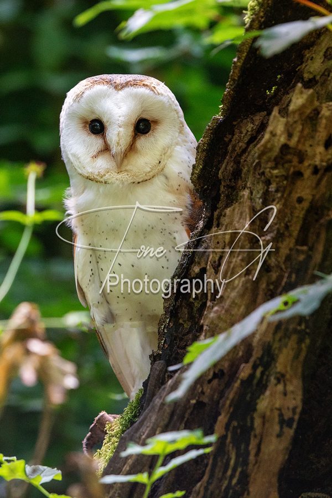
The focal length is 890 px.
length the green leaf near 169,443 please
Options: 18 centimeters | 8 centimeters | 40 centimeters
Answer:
8 centimeters
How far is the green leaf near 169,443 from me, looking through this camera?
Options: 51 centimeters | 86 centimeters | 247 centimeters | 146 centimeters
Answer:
86 centimeters
